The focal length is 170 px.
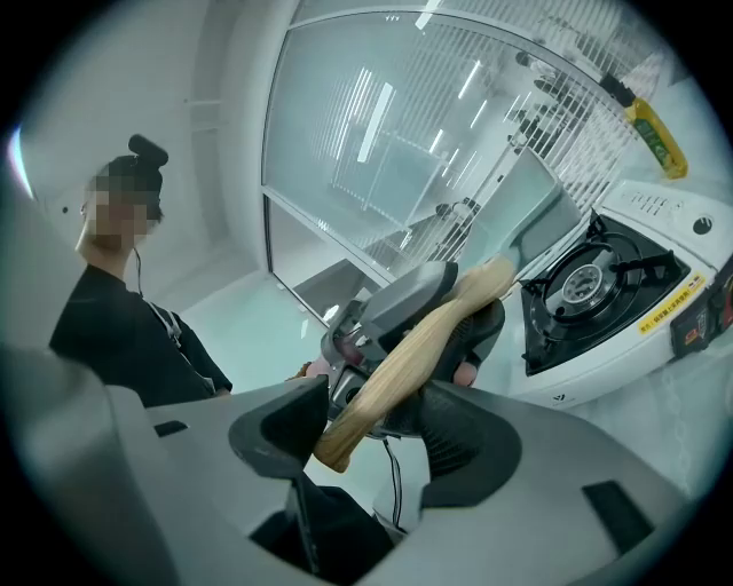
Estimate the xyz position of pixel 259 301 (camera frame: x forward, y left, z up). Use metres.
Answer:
(1.505, 1.034, -0.079)

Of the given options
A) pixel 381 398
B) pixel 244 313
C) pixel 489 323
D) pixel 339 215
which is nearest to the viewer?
pixel 381 398

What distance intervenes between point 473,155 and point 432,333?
0.642 metres

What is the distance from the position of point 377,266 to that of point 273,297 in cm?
121.4

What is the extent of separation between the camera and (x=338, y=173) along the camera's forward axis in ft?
2.334

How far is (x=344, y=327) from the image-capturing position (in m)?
0.162

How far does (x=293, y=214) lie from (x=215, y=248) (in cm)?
178.1

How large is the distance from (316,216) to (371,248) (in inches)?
15.42

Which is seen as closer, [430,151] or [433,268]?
[433,268]

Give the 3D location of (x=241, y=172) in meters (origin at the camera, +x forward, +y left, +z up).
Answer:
(1.089, 1.062, 1.020)

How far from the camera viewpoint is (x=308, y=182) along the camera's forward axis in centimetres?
82.8

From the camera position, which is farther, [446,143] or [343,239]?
[343,239]

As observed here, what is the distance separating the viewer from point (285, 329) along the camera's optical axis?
4.733ft

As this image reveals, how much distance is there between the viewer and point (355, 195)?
0.734 m

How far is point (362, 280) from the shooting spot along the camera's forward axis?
2.013 m

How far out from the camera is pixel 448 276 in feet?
0.290

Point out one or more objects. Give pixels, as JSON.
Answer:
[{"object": "person", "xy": [125, 321]}]

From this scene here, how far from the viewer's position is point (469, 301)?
0.092 m
